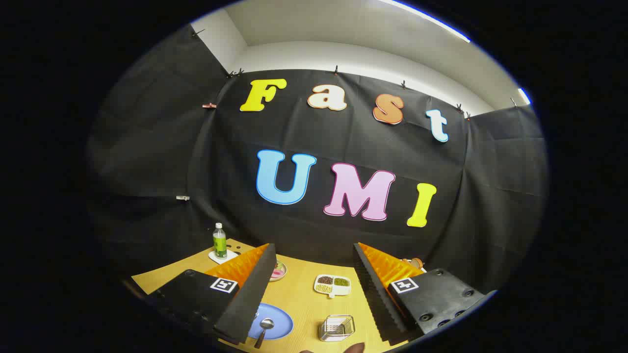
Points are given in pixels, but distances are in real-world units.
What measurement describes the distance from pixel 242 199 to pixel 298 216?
358mm

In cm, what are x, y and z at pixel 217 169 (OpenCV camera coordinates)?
(-64.2, -9.7, 88.9)

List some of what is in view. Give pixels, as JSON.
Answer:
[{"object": "blue plate", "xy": [280, 323]}, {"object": "wire cutlery holder", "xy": [337, 327]}, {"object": "counter", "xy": [304, 303]}]

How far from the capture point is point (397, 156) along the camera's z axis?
804mm

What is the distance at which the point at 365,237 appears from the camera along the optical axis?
81.9 centimetres

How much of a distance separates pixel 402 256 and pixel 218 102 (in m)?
1.754

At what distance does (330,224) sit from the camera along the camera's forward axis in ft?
2.736

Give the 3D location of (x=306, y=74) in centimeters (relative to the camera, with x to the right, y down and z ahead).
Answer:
(-7.2, -83.0, 84.0)

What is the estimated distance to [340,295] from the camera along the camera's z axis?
19.10 inches

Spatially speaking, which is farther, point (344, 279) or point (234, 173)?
point (234, 173)

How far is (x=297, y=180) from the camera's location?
2.769 ft

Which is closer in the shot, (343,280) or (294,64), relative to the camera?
(343,280)

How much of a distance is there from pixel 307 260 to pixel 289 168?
2.039ft

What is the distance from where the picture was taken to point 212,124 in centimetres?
89.1

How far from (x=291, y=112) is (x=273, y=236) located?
835mm

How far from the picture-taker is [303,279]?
1.961 ft

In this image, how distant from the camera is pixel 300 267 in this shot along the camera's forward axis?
70.2cm
